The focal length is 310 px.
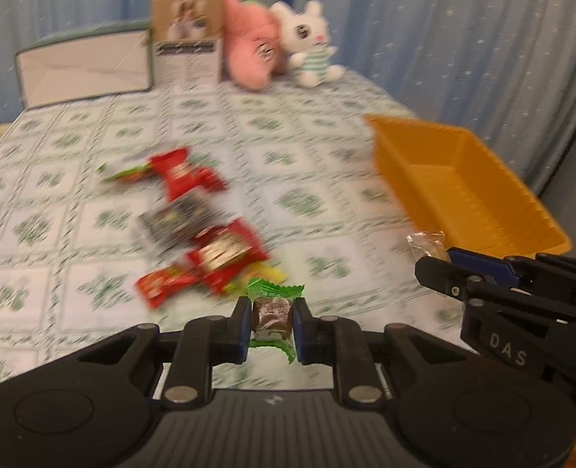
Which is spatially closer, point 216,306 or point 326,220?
point 216,306

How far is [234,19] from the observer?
0.488m

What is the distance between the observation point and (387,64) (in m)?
0.823

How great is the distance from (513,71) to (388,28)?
0.517 metres

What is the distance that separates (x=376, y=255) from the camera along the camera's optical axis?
0.305 m

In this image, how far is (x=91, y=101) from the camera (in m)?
0.452

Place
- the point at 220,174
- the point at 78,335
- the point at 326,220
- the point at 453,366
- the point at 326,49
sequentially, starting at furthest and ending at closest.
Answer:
the point at 326,49, the point at 220,174, the point at 326,220, the point at 78,335, the point at 453,366

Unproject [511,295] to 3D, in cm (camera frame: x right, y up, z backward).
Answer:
(9.8, -2.7, -11.0)

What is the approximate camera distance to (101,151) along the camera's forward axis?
352 mm

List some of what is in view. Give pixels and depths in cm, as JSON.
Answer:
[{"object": "green-wrapped candy", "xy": [271, 316], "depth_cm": 13.3}, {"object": "worktop", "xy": [71, 265], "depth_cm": 23.7}]

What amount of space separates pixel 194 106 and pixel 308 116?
0.186 meters

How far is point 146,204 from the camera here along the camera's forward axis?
0.305 m

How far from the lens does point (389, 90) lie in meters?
0.889

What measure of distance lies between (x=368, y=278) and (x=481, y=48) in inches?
38.25

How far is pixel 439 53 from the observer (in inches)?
30.11

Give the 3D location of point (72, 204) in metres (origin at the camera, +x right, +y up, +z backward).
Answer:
(-0.236, 0.032, -0.285)

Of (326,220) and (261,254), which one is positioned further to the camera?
(326,220)

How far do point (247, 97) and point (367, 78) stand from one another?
52.2 centimetres
